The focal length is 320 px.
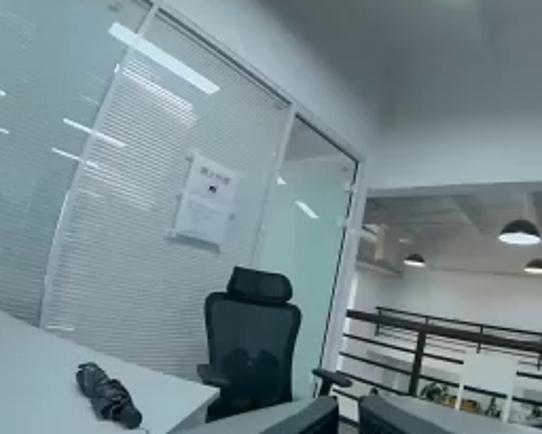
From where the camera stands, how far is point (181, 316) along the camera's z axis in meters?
1.684

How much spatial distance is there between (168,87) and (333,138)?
133.2cm

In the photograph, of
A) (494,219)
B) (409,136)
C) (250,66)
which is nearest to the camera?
(250,66)

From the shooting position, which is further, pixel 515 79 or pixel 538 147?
pixel 515 79

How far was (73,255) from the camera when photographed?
1.364 meters

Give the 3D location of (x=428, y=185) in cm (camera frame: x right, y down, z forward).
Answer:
(125.1, -27.5, 235.0)

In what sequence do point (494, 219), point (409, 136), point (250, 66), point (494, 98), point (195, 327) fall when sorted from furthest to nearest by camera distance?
1. point (494, 219)
2. point (409, 136)
3. point (494, 98)
4. point (250, 66)
5. point (195, 327)

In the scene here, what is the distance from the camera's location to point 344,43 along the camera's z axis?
8.439 ft

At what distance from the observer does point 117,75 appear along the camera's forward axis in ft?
4.819

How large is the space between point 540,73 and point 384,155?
1.525 meters

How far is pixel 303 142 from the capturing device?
2314mm

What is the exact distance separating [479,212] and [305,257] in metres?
4.305

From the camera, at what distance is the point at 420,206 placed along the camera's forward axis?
4.819 m

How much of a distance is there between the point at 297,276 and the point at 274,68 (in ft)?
4.776

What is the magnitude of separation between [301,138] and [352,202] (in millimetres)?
760

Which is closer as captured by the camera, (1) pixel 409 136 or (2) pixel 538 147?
(2) pixel 538 147

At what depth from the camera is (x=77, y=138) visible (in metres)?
1.373

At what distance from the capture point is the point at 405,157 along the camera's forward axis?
8.574 feet

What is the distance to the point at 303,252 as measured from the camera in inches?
92.01

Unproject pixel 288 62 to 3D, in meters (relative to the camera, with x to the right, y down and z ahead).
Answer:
(0.097, -1.092, 2.171)

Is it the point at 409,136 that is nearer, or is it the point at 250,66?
the point at 250,66

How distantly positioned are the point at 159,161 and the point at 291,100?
3.296ft

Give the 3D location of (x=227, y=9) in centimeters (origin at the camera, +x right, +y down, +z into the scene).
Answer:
(-30.8, -127.4, 184.2)
